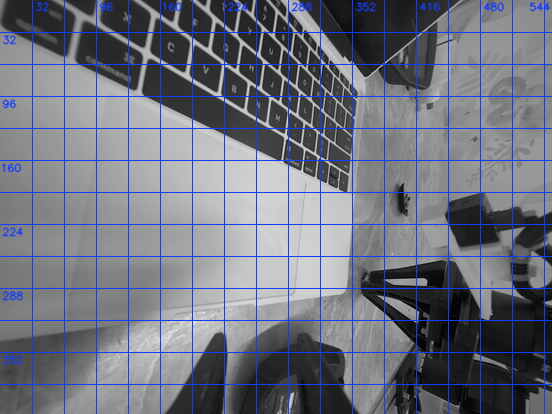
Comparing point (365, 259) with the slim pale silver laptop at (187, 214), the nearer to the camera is the slim pale silver laptop at (187, 214).
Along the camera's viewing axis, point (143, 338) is 4 inches out.
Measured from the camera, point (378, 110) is 12 inches away.
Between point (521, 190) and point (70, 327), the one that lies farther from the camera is point (521, 190).
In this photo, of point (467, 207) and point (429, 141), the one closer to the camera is point (467, 207).
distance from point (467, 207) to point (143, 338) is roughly 9 inches
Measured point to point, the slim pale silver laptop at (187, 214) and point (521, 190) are 30 inches apart.
